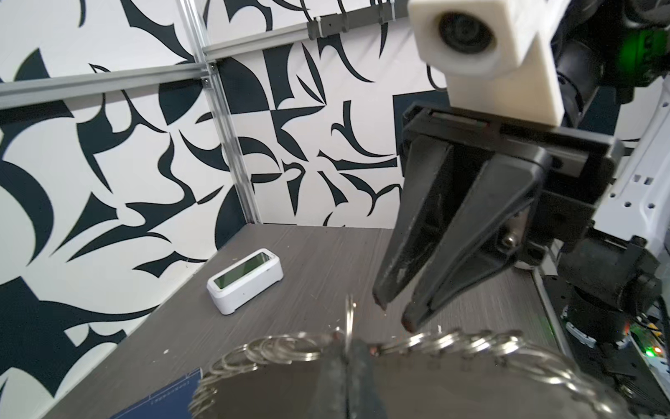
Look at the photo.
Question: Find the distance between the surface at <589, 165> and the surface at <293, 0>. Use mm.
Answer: approximately 669 mm

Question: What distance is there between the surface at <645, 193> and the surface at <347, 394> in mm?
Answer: approximately 409 mm

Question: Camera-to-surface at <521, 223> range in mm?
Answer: approximately 134 mm

